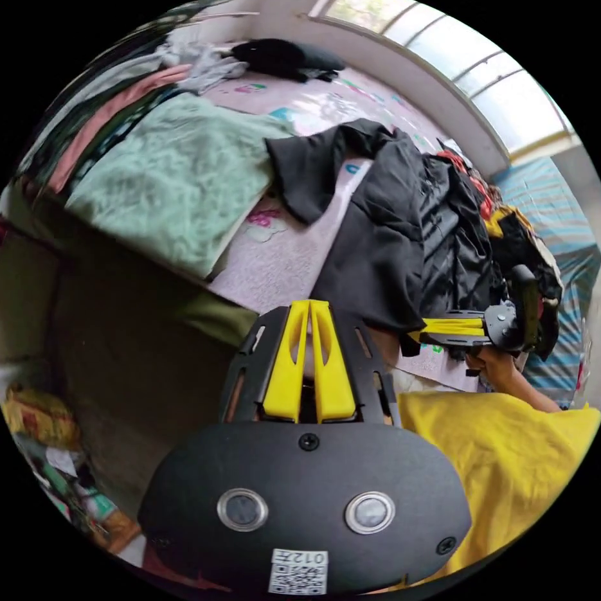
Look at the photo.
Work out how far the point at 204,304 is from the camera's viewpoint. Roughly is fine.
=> about 25 centimeters
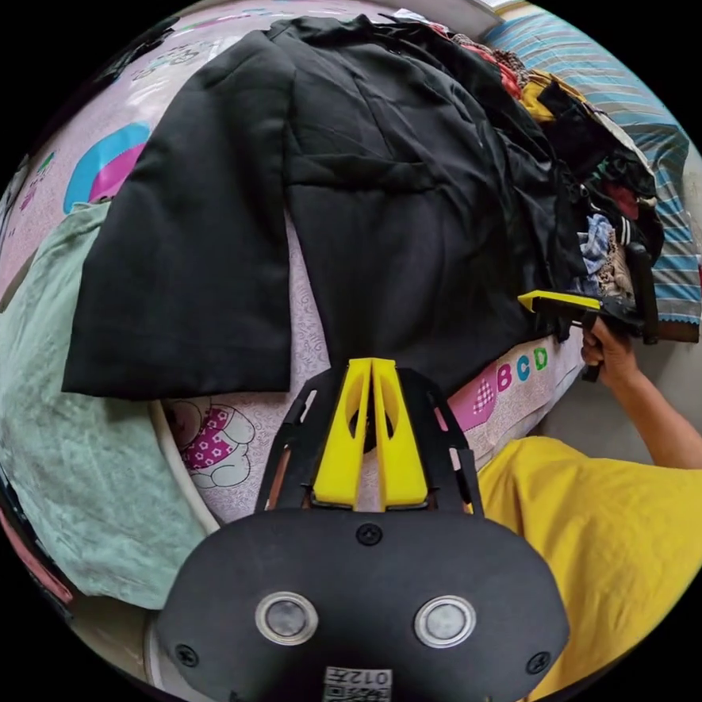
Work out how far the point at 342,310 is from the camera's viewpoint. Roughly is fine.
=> about 18 centimeters
